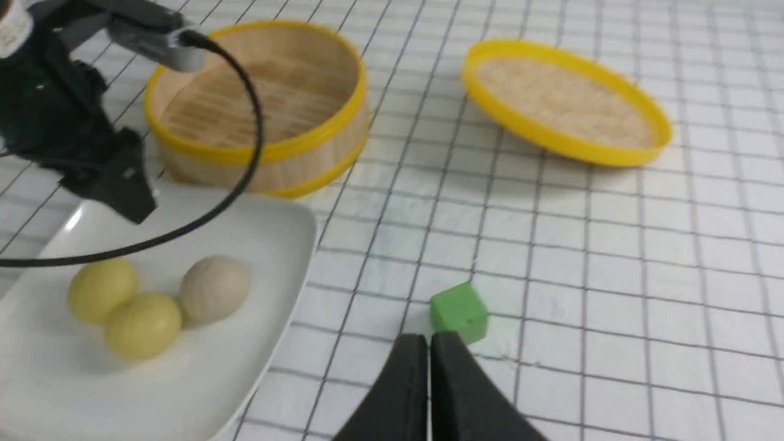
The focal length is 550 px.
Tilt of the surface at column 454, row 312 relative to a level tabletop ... 2 deg
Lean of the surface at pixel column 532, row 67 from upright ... 78 deg
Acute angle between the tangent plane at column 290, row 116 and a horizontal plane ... 5 deg
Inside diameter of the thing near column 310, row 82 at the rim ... 0.205 meters
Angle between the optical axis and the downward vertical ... 42 deg
